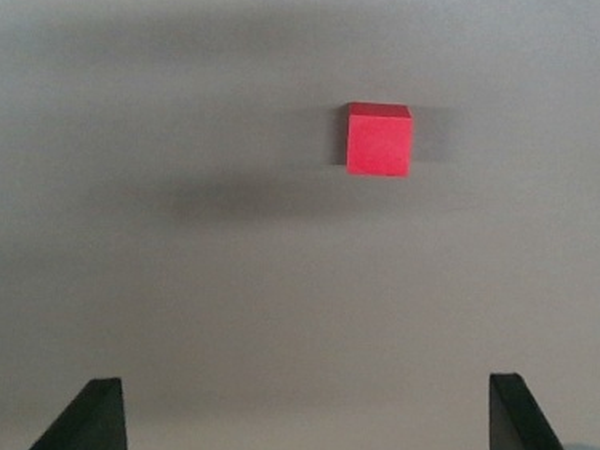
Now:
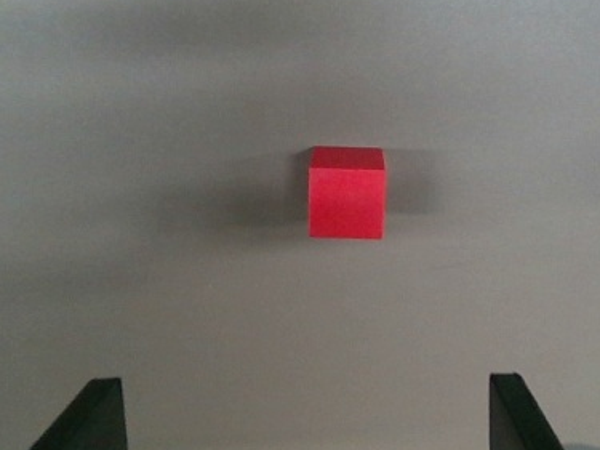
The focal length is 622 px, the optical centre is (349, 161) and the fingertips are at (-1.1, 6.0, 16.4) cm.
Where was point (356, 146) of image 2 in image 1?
[386, 103]
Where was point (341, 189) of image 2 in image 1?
[375, 133]
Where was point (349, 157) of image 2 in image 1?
[380, 111]
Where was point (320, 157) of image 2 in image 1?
[357, 109]
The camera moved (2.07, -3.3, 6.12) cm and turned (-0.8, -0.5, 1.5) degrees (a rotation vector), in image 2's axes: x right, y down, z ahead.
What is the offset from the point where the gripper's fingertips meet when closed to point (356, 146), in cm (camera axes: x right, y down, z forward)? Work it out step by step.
Match in image 1: (386, 103)
Lens distortion: small
Corrected for the turn = (386, 103) rotated by (0.8, 0.5, -1.5) degrees = (390, 93)
Shift in y = 93 - 146 = -53 px
Pixels from centre = 93 - 161 = -68 px
Depth = (focal length * move down - pixels from centre * move ahead) / shift = (622 * (-3.3) - (-68) * 6.12) / (-53) = (-2052.6 - (-416.16)) / (-53) = -1636.44 / (-53) = 30.9 cm
Right of the camera = (x - centre x) * depth / focal length = (356 - 349) * 30.9 / 622 = 0.3 cm
Down from the camera = (y - centre y) * depth / focal length = (146 - 161) * 30.9 / 622 = -0.7 cm
From the fingertips = (right, down, depth) - fingertips = (0.3, -0.7, 30.9) - (-1.1, 6.0, 16.4) = (1.4, -6.7, 14.5) cm
Is that point where the fingertips would close? no
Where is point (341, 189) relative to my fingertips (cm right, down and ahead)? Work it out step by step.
Match in image 1: (375, 133)
Lens distortion: small
Corrected for the turn = (375, 133) rotated by (0.8, 0.5, -1.5) degrees = (380, 124)
Shift in y = 124 - 189 = -65 px
Pixels from centre = 124 - 161 = -37 px
Depth = (focal length * move down - pixels from centre * move ahead) / shift = (622 * (-3.3) - (-37) * 6.12) / (-65) = (-2052.6 - (-226.44)) / (-65) = -1826.16 / (-65) = 28.1 cm
Right of the camera = (x - centre x) * depth / focal length = (341 - 349) * 28.1 / 622 = -0.4 cm
Down from the camera = (y - centre y) * depth / focal length = (189 - 161) * 28.1 / 622 = 1.3 cm
From the fingertips = (right, down, depth) - fingertips = (-0.4, 1.3, 28.1) - (-1.1, 6.0, 16.4) = (0.7, -4.7, 11.7) cm
Is that point where the fingertips would close? no
